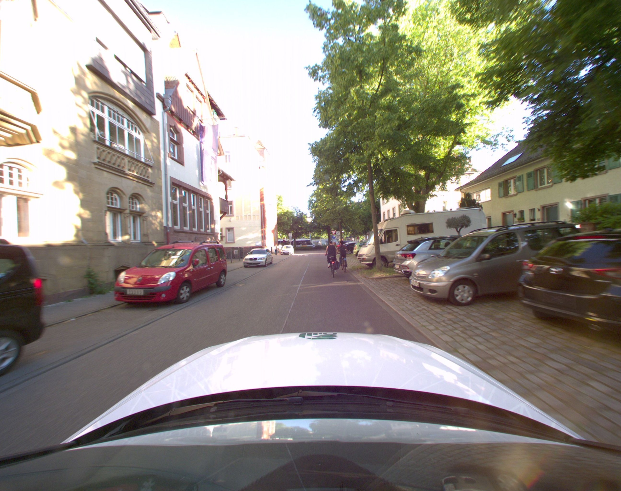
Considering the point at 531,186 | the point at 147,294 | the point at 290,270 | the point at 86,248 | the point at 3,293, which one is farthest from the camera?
the point at 531,186

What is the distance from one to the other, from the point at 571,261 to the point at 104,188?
41.8 feet

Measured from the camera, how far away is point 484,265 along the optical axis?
517 cm

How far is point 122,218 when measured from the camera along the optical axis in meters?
9.53

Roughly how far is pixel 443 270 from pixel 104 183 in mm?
11527

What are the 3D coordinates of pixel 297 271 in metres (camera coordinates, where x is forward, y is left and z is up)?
(13.61, 1.01, -1.59)

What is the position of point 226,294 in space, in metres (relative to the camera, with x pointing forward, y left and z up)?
(8.17, 3.11, -1.75)

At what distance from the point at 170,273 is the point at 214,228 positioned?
11.7 metres

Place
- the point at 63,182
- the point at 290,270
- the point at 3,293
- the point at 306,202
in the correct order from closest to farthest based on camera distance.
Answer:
the point at 3,293
the point at 63,182
the point at 290,270
the point at 306,202

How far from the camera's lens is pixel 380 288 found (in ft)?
25.6

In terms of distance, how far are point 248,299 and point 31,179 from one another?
268 inches

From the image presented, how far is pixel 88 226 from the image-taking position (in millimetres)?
7936

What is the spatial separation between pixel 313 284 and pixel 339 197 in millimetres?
16397

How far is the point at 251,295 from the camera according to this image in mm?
7528

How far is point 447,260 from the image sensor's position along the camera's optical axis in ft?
18.1

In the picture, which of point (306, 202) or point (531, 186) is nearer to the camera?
point (531, 186)

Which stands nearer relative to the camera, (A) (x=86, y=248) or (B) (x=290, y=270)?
(A) (x=86, y=248)

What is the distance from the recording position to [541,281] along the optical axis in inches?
138

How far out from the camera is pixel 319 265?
16964 mm

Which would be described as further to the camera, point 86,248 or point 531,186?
point 531,186

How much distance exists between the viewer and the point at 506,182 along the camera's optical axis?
1984cm

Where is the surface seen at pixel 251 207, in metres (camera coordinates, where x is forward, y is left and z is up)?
(34.90, 9.51, 5.36)

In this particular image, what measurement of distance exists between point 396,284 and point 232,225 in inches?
1226
